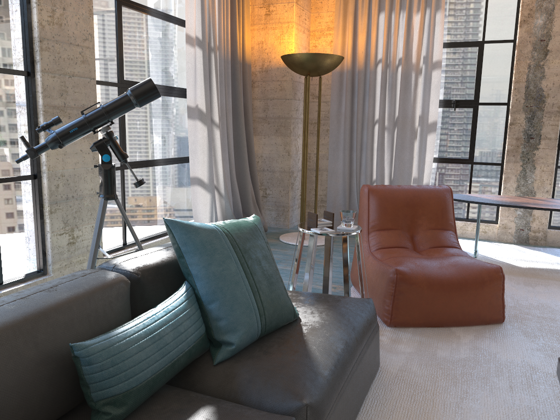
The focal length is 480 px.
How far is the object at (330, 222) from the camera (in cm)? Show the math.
Edge pixels: (307, 226), (356, 228)
Real size ~ 26.8 cm
Size in pixels = sqrt((356 - 307)**2 + (228 - 226)**2) = 49 px
Distance = focal length * real size / size in pixels = 480 * 26.8 / 49 = 262.5 cm
